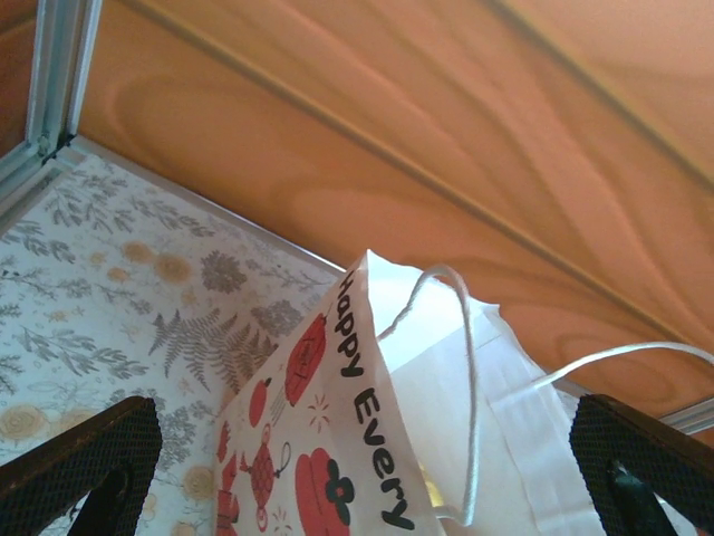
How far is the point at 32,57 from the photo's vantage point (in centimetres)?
45.7

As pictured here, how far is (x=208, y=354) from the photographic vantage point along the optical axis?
0.45m

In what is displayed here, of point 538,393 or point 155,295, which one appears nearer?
point 538,393

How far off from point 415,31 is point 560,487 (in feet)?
1.42

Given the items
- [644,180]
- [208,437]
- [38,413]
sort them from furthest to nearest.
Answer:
[644,180]
[208,437]
[38,413]

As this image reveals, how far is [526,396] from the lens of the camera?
0.945ft

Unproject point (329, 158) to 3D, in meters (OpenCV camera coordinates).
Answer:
(-0.036, -0.141, 0.563)

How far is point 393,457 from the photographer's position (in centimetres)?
18.6

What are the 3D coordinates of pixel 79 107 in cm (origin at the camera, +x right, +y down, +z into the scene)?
(-34.3, -19.6, 53.2)

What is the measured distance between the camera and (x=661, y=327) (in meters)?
0.74

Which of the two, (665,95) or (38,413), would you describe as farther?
(665,95)

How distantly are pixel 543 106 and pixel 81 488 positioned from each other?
1.813 ft

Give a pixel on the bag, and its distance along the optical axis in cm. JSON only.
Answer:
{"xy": [368, 448], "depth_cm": 19.7}

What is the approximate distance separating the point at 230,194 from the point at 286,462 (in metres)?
0.44

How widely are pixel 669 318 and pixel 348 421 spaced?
740 mm

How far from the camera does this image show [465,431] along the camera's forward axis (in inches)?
12.77

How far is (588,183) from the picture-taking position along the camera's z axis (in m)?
0.57

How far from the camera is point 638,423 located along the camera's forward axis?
0.07m
